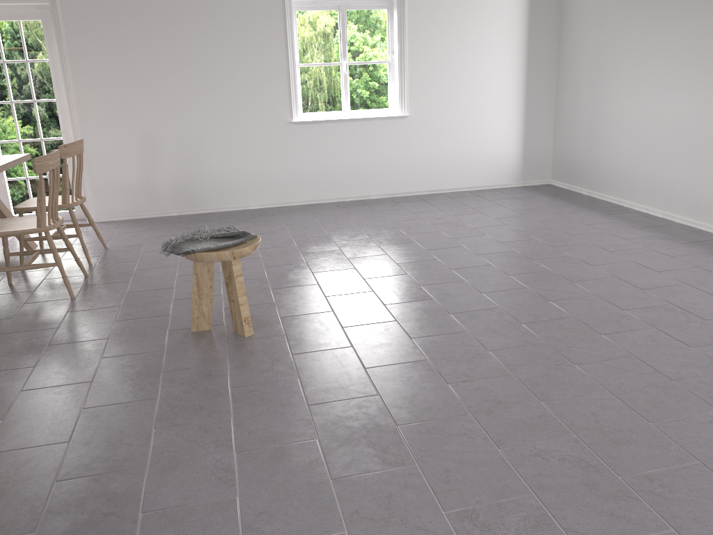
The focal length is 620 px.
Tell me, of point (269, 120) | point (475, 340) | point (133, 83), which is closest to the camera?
point (475, 340)

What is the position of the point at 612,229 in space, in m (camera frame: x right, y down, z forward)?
(2.08, -0.31, 5.03)

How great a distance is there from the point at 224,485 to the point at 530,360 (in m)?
1.49

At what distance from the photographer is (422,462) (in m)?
2.13

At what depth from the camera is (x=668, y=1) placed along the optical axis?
16.5 ft

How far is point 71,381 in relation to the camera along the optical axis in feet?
9.25

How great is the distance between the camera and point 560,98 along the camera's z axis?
22.0 ft

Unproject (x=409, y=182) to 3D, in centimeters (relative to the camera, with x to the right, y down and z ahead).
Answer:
(58, -92, 671)

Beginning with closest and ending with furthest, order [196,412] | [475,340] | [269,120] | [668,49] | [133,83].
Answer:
[196,412] → [475,340] → [668,49] → [133,83] → [269,120]

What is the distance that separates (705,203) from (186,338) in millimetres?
4085

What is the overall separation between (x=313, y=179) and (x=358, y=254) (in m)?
2.07

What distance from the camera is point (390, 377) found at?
2.73 meters

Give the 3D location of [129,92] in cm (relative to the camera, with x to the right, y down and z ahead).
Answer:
(-214, -165, 582)

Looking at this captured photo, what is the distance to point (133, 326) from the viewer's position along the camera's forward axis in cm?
343

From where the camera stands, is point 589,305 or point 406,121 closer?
point 589,305

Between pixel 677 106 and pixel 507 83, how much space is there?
1996 mm

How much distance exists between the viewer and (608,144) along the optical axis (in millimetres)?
5994

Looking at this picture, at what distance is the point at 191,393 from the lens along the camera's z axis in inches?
105

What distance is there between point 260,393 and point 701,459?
5.50ft

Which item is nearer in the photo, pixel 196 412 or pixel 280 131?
pixel 196 412

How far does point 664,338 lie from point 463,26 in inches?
173

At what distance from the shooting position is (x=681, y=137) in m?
5.05
